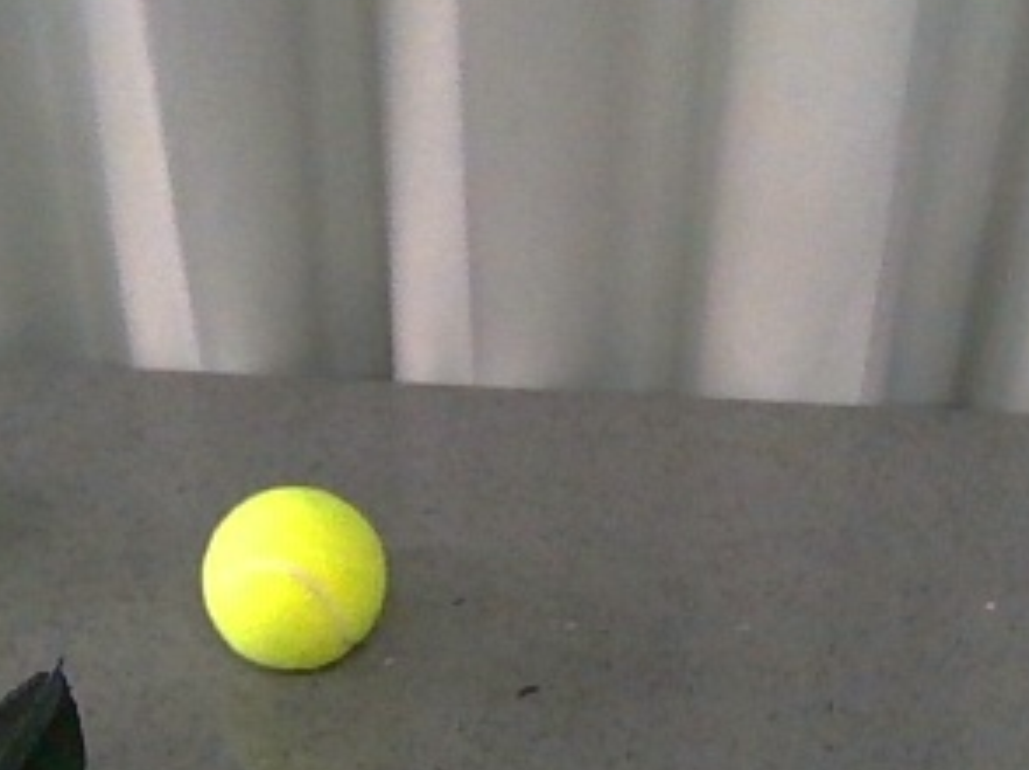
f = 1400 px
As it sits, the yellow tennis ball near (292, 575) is 64 mm tall.
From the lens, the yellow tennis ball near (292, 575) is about 491 mm away.
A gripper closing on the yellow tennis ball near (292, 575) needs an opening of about 65 mm.
